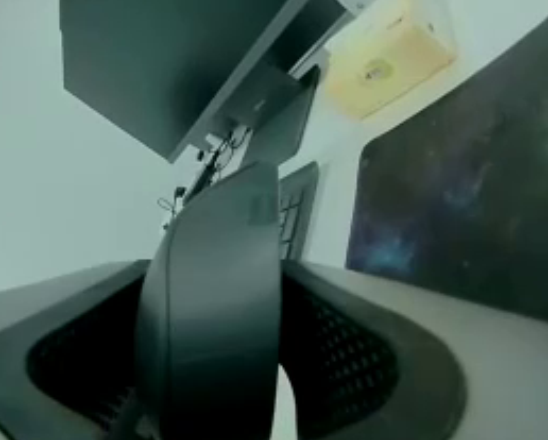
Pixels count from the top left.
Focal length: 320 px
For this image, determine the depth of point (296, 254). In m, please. 0.305 m
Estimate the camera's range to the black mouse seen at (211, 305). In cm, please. 8.7 cm
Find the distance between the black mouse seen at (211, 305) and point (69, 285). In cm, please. 4.0 cm
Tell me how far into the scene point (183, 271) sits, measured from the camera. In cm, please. 8.9 cm
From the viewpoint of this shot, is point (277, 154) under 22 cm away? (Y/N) N
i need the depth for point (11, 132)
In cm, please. 134.4 cm
